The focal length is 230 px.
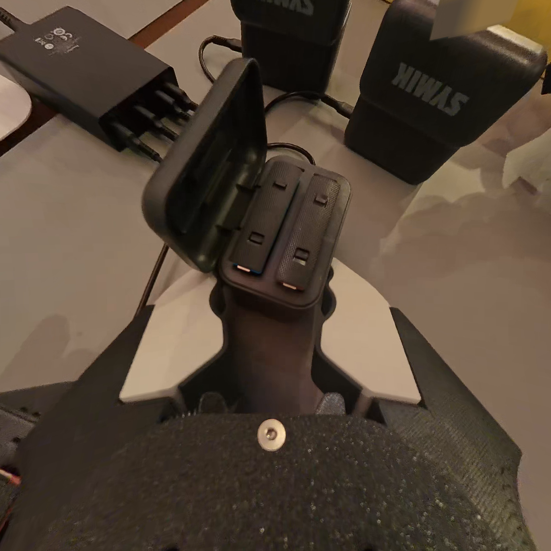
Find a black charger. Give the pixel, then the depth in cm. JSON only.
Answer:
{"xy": [286, 238], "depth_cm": 10.3}

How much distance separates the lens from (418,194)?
0.183m

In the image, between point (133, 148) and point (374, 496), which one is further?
point (133, 148)

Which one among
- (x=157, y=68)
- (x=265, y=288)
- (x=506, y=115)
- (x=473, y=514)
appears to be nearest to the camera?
(x=473, y=514)

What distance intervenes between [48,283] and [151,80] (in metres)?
0.150

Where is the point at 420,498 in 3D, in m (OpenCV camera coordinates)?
(0.026, 0.040, 0.041)

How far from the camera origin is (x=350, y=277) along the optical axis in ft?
0.352

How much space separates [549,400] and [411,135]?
18.7 cm

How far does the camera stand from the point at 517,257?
0.567 ft

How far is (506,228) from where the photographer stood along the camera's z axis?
180 mm

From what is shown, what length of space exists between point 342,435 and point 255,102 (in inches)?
4.79

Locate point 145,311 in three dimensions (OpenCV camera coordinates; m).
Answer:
(-0.048, 0.013, 0.086)

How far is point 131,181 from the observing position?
16.5 centimetres

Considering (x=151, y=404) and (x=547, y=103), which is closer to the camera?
(x=151, y=404)

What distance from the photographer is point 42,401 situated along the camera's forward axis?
9.1cm

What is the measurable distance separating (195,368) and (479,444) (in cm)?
7.1

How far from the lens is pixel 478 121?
12.0 centimetres

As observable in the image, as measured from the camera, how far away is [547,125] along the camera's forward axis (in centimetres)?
22.1
